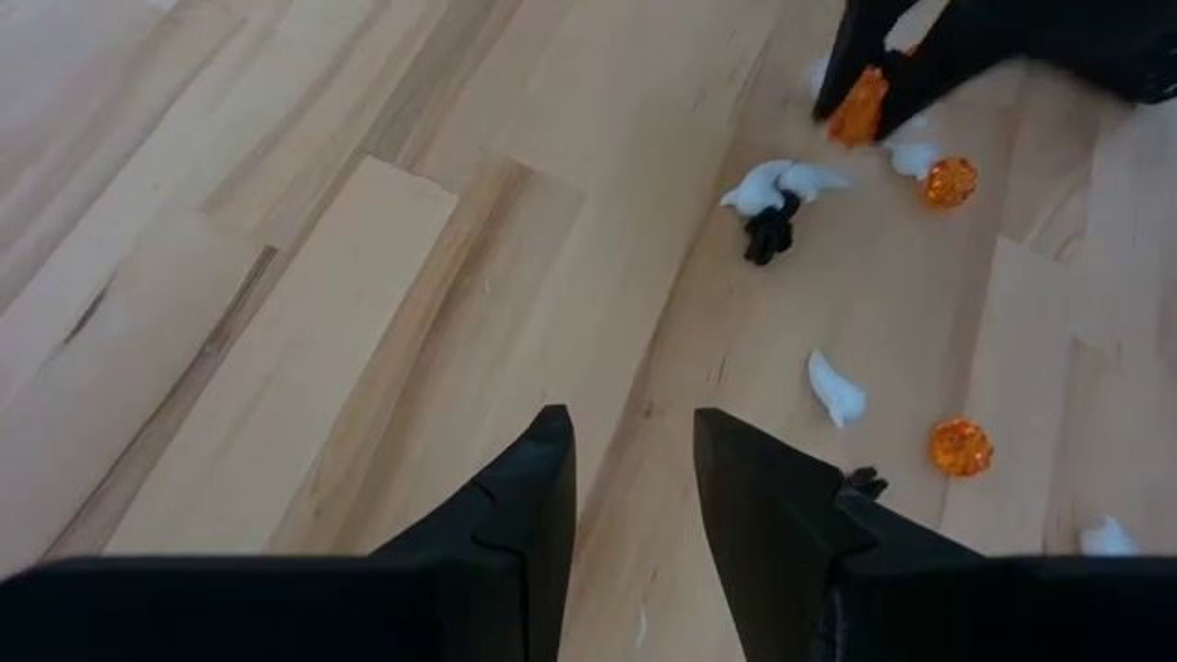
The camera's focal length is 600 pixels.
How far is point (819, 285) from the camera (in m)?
0.259
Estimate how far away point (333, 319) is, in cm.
21.7
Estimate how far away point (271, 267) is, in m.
0.218
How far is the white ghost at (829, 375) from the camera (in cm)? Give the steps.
Actual size ~ 3.1 cm
Opposite edges: (814, 351), (856, 418)
Apparent size = sqrt((856 - 814)**2 + (418 - 351)**2) = 79 px
Distance = focal length * actual size / apparent size = 600 * 3.1 / 79 = 23.5 cm
